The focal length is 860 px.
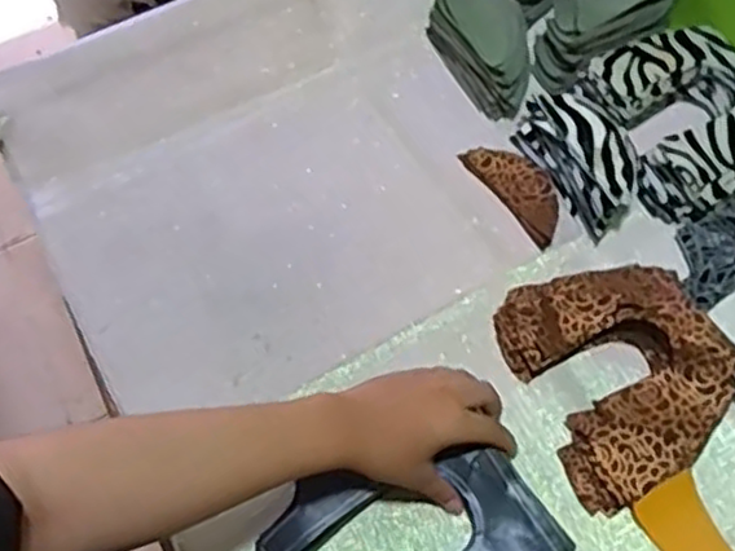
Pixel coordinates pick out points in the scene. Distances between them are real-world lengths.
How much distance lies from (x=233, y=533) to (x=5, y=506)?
25.4 cm

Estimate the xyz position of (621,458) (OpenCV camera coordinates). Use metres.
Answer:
(0.181, 0.130, 0.600)

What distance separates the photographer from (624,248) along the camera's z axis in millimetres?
714

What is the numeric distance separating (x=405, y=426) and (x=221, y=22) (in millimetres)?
494

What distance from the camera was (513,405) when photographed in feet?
2.131

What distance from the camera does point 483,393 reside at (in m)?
0.603

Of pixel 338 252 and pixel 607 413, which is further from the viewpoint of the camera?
pixel 338 252

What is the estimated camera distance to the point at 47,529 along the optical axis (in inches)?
16.80

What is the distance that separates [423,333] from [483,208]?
12.8 centimetres

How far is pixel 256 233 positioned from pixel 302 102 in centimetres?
14.9

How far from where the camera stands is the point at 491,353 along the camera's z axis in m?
0.674

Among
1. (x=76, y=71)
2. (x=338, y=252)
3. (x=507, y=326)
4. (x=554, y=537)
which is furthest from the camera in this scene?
(x=76, y=71)

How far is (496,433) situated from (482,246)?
0.594 feet

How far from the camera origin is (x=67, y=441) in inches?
17.57

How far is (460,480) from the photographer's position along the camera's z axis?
604mm

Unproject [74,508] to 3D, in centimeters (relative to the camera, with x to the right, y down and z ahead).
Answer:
(-14.5, 11.6, 43.2)

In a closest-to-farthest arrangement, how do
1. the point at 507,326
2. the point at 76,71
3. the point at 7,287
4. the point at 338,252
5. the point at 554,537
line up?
1. the point at 554,537
2. the point at 507,326
3. the point at 338,252
4. the point at 76,71
5. the point at 7,287

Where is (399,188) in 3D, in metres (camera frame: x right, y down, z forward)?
(0.028, -0.077, 0.750)

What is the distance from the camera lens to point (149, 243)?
748mm

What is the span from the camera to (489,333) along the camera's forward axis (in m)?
0.682

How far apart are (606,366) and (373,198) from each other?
0.245 meters

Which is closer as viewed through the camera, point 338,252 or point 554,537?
point 554,537

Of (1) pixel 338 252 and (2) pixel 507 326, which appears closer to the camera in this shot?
(2) pixel 507 326
